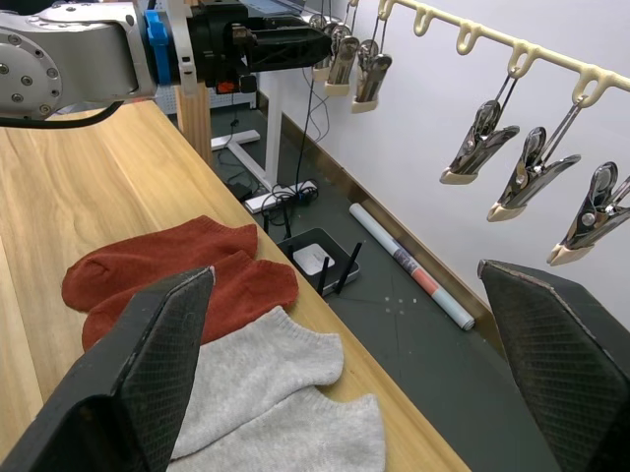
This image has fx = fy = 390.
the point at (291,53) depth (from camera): 29.5 cm
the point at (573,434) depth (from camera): 6.8 cm
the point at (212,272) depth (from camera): 10.6 cm
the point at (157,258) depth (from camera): 40.0 cm
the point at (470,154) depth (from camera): 26.6 cm
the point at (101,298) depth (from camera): 35.8 cm
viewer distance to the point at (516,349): 8.6 cm
